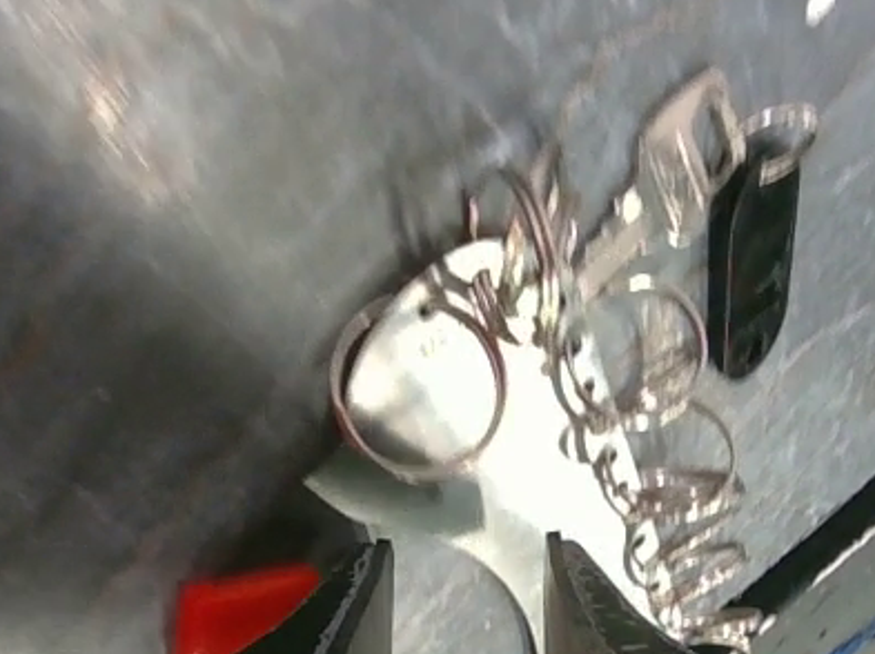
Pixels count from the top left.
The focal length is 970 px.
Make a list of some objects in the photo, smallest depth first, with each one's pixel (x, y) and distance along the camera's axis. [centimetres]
metal key ring: [364, 321], 12.6 cm
metal key ring: [546, 181], 13.4 cm
metal key ring: [531, 223], 13.6 cm
silver key: [666, 199], 15.3 cm
metal key ring: [795, 127], 16.5 cm
black key fob: [755, 212], 16.5 cm
metal key ring: [649, 408], 17.9 cm
metal key ring: [644, 561], 20.3 cm
metal key ring: [711, 492], 21.3 cm
metal key ring: [684, 575], 21.9 cm

